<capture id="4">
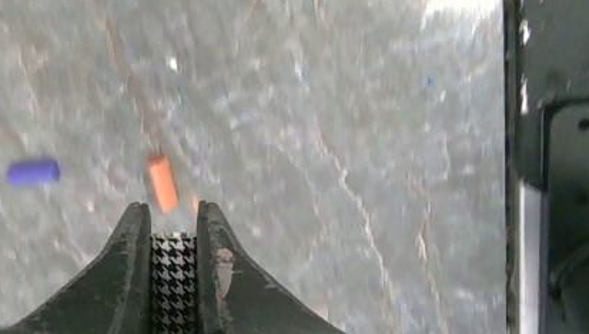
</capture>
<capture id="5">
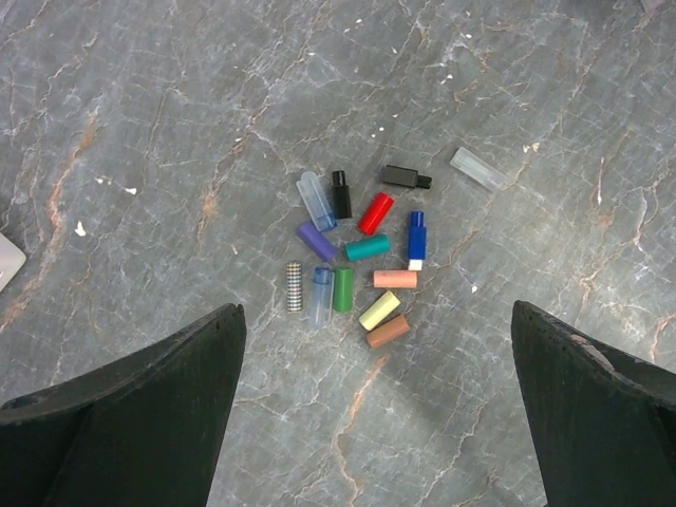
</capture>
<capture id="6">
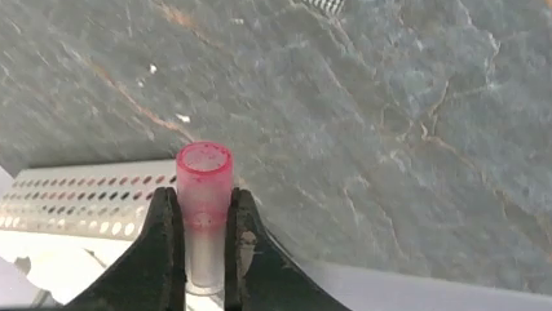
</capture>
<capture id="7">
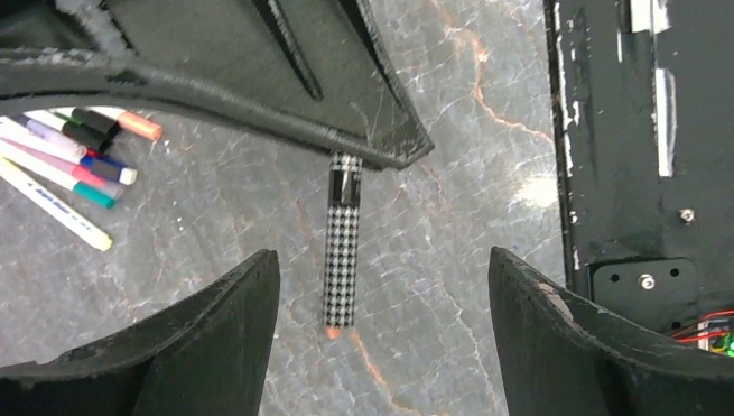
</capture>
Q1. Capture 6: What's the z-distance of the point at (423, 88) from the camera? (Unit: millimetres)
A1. 285

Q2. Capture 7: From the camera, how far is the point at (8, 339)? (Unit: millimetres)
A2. 446

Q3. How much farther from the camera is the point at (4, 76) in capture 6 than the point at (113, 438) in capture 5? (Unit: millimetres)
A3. 352

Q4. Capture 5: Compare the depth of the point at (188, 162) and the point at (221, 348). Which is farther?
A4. point at (188, 162)

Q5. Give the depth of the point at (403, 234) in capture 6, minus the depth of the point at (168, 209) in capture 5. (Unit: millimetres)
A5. 65

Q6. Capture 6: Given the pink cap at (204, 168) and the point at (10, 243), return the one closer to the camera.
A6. pink cap at (204, 168)

